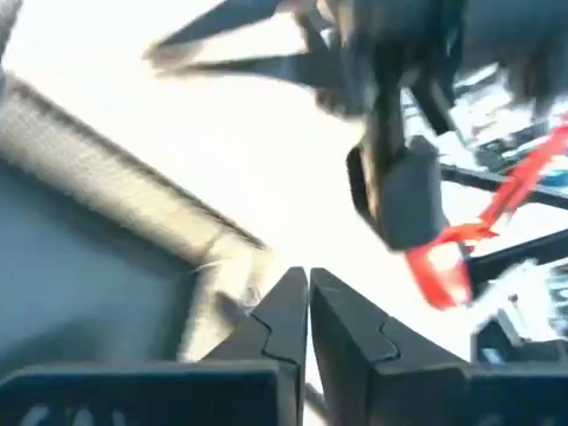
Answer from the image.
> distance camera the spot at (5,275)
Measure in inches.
Estimated at 5.4 in.
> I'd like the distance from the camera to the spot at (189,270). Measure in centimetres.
Close to 20.5 cm.
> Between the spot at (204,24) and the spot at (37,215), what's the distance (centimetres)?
Somewhere around 10.2 cm.
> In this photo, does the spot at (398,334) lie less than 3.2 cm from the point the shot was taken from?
no
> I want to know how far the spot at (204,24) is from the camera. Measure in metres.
Roughly 0.148 m.
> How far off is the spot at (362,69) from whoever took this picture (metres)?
It's 0.150 m away.
